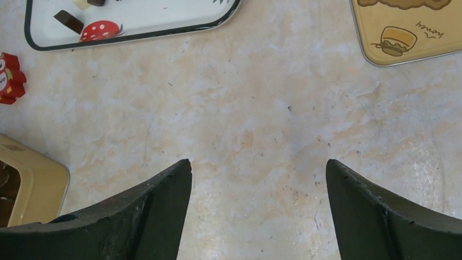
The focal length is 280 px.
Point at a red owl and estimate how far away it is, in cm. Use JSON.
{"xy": [11, 79], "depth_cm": 41.0}
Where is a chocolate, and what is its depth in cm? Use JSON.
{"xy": [65, 18], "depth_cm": 37.6}
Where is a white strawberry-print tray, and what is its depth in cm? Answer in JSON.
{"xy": [176, 2], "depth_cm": 35.2}
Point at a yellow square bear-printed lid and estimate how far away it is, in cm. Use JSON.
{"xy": [430, 13], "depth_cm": 25.6}
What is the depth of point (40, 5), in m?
0.421
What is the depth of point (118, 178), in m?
0.357
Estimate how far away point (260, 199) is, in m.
0.299
